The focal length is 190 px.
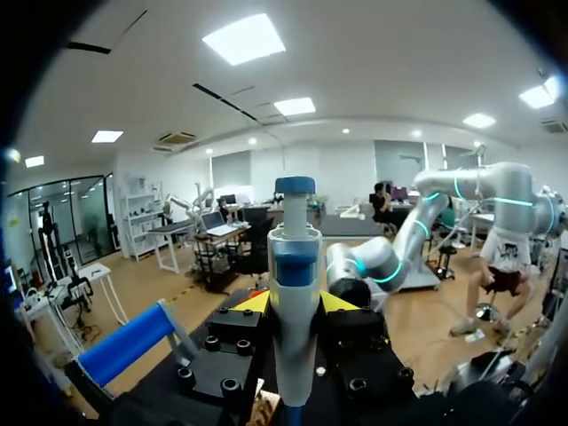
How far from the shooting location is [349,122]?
3398 millimetres

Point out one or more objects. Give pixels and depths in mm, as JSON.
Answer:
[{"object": "white-and-blue pipette", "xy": [295, 257], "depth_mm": 74}]

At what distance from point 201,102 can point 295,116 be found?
187.8cm

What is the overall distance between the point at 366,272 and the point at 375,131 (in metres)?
4.537

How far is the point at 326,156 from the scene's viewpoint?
5.041 meters

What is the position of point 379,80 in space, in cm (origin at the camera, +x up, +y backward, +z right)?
(183.2, -173.8, 111.4)

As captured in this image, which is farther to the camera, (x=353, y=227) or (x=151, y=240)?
(x=151, y=240)

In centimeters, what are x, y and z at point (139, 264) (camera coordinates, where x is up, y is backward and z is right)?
(-89.9, -295.9, -326.4)

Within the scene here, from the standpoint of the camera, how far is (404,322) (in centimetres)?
137.5

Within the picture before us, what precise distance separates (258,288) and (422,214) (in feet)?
6.640

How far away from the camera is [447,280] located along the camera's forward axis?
1.851 meters

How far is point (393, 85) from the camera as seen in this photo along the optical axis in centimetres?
180.0

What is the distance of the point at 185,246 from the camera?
423.0 cm

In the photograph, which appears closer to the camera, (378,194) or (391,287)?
(391,287)

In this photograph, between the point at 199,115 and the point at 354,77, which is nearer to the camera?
the point at 354,77

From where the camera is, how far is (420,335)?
3.754ft

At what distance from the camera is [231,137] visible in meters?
3.860

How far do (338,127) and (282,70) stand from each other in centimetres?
243.9
